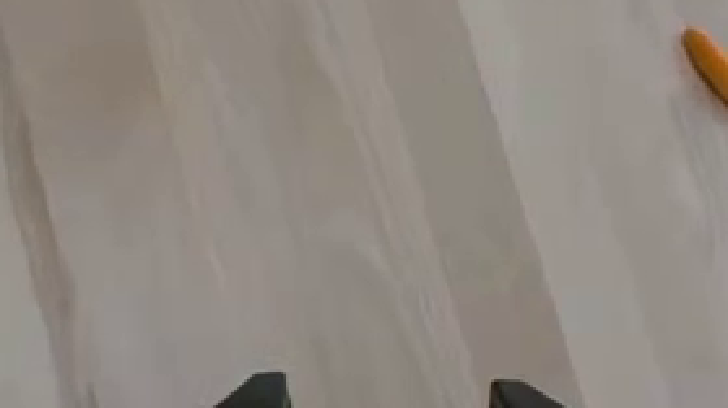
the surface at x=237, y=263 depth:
28.4 centimetres
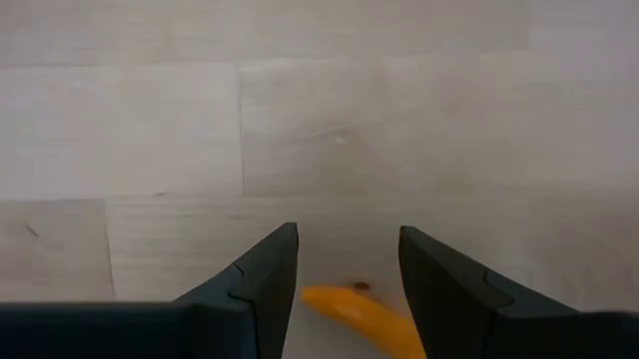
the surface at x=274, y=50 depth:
11.0 centimetres
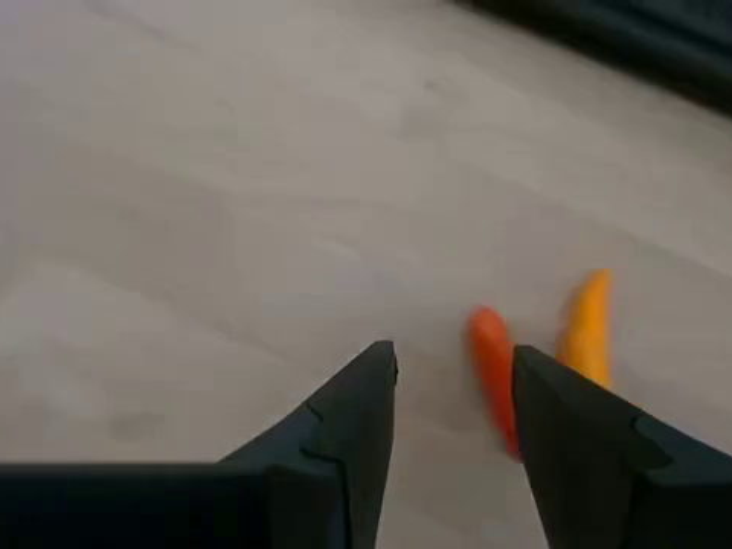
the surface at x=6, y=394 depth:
18.0 centimetres
